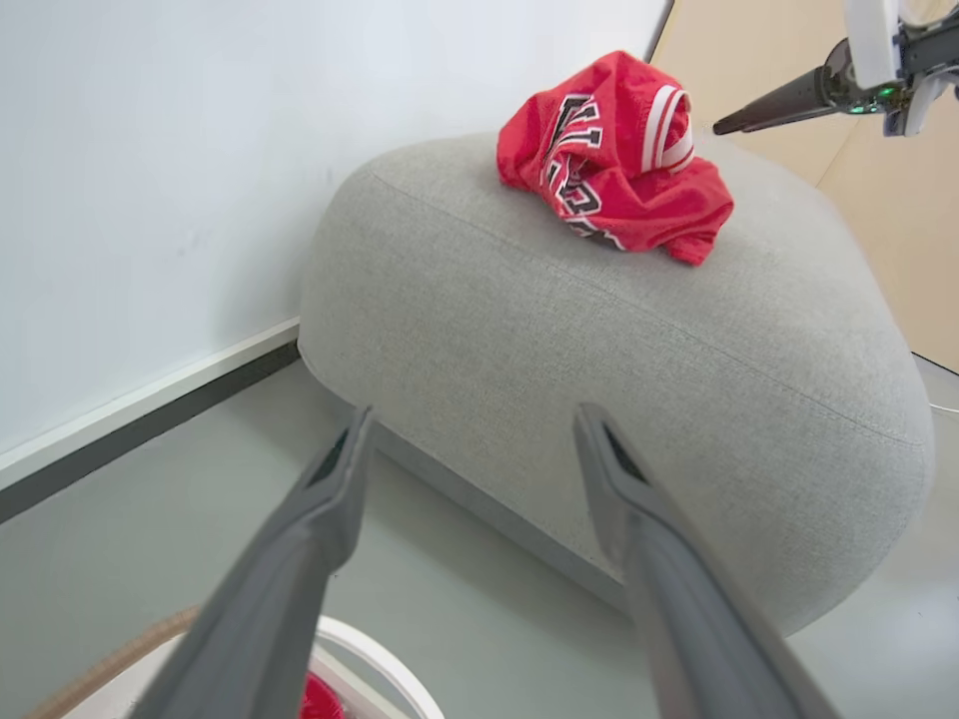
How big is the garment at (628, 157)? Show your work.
Physical span ≈ 18.0 cm
Opposite edges: (535, 94), (723, 222)
Span in the image = √((723 − 535)² + (222 − 94)²) = 227 px
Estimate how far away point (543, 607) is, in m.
0.515
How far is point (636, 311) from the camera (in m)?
0.361
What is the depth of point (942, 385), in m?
1.233
